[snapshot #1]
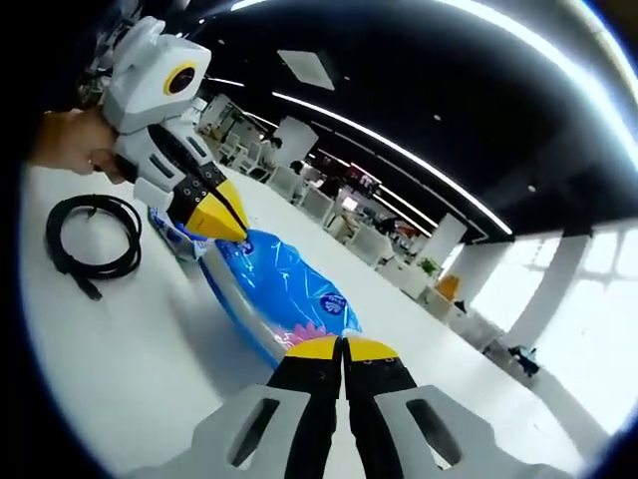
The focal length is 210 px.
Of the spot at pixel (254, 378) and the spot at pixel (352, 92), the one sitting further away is the spot at pixel (352, 92).
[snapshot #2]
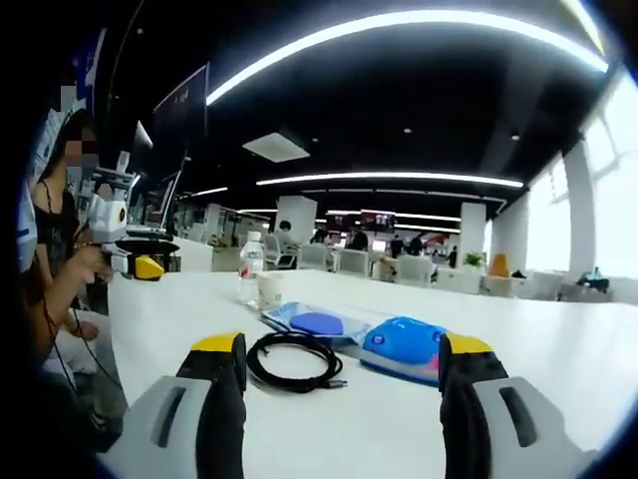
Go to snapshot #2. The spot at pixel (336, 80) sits 211 cm from the camera.
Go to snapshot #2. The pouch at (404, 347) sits 26 cm from the camera.
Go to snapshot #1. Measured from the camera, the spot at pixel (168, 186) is 10 cm away.
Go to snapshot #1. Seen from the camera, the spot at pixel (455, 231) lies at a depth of 475 cm.
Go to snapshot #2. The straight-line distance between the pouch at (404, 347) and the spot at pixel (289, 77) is 295 cm.
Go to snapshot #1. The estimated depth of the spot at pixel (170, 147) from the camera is 12 cm.
